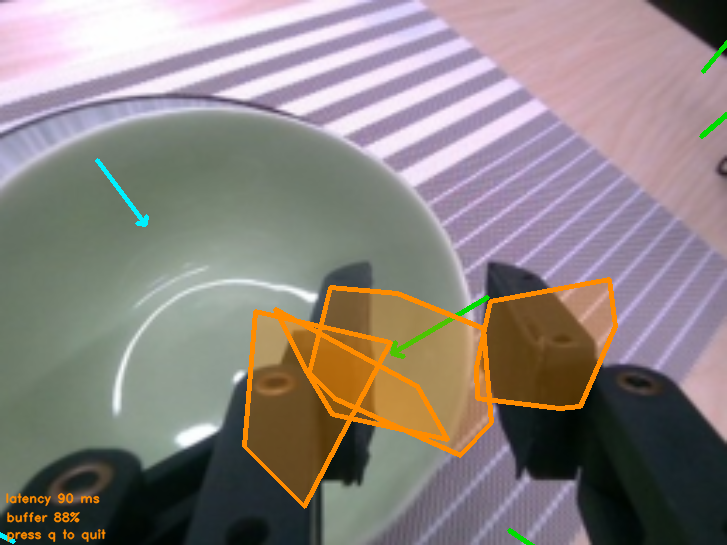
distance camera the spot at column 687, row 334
0.234 meters

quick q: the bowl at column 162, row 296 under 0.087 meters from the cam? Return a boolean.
false

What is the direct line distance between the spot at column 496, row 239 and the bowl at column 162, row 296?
0.152 meters

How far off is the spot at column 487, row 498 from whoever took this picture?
0.176 meters

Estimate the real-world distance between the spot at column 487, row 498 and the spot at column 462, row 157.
0.170 meters

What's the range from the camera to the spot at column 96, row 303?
0.159 meters

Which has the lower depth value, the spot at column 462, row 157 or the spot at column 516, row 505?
the spot at column 516, row 505

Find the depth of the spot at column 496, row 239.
0.240 meters

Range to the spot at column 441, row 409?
0.115 meters

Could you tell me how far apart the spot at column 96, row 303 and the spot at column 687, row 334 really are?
0.255 meters

